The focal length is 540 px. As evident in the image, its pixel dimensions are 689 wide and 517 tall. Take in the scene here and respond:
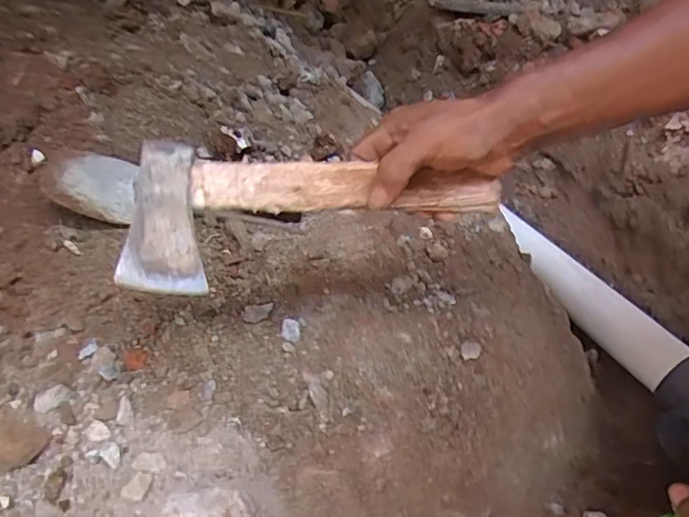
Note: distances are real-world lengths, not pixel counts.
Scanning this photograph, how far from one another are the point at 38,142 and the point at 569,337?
2.214 feet

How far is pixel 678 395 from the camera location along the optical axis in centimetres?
68.7

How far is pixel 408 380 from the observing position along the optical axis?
0.57m

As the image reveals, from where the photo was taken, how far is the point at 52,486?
1.389ft

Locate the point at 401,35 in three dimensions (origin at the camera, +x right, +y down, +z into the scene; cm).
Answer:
(16.2, -62.8, 153.2)

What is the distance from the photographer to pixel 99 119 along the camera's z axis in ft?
1.97

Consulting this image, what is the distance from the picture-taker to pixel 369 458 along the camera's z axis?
1.642ft

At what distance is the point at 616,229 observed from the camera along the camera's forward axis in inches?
36.32

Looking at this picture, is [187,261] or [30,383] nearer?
[187,261]

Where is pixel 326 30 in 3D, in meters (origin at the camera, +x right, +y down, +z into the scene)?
(-0.055, -0.676, 1.607)

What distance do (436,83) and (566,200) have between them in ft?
1.65

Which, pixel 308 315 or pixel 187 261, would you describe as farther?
pixel 308 315

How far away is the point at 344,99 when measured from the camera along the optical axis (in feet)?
3.05

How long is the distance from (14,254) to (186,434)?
249mm

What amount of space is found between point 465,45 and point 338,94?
51.6 centimetres

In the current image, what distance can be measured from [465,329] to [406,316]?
72mm

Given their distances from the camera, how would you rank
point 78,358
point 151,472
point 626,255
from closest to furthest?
point 151,472
point 78,358
point 626,255

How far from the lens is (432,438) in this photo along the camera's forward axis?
540 mm

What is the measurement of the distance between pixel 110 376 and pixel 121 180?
0.20 metres

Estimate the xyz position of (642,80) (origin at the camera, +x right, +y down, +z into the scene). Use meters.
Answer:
(0.201, -0.120, 0.366)

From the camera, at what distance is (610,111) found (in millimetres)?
379

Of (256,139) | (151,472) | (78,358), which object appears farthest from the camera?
(256,139)
